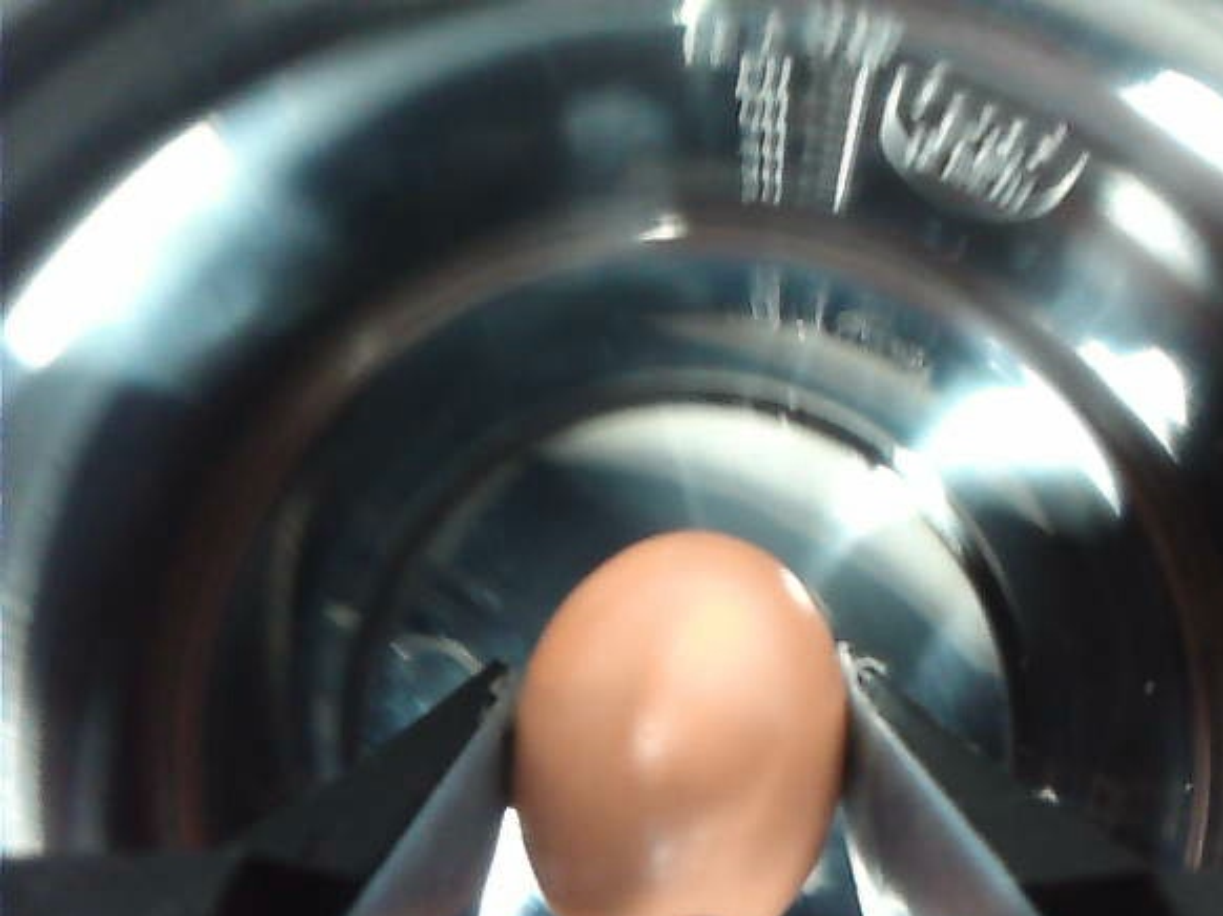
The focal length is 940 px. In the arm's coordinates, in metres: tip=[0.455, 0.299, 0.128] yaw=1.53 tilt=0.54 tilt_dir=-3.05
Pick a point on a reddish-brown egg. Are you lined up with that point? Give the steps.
Reddish-brown egg: at (677, 799)
Where the gripper would land: (696, 729)
Offset right in the image ≈ -0.001 m
Offset up in the image ≈ -0.006 m
Image right, in the arm's axes = (cos(yaw), sin(yaw)) = (cos(1.53), sin(1.53)) = (0.041, 0.999)
Image up, in the arm's axes = (-sin(yaw), cos(yaw)) = (-0.999, 0.041)
Move = offset right × image right + offset up × image up = -0.001 × (0.041, 0.999) + (-0.006) × (-0.999, 0.041) = (0.006, -0.001) m
New position = tip + move = (0.455, 0.299) + (0.006, -0.001) = (0.461, 0.298) m
Length of the move = √(0.006² + (-0.001)²) = 0.006 m
Lined up (within 0.02 m)? 0.006 < 0.02, so yes
